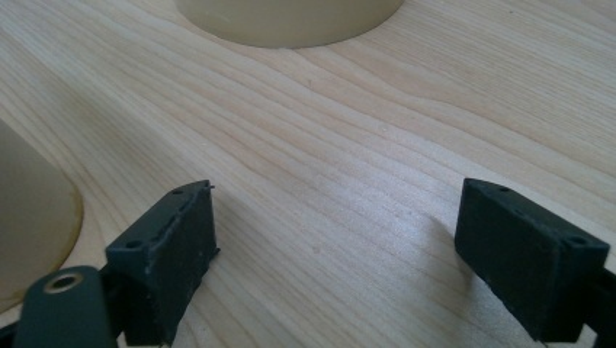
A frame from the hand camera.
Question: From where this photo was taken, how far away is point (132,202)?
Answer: 11.1 centimetres

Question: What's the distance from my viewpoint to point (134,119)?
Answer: 12.9 centimetres

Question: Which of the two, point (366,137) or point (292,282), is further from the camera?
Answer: point (366,137)

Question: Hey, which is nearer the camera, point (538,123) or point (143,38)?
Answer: point (538,123)

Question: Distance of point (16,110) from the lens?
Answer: 13.1 centimetres

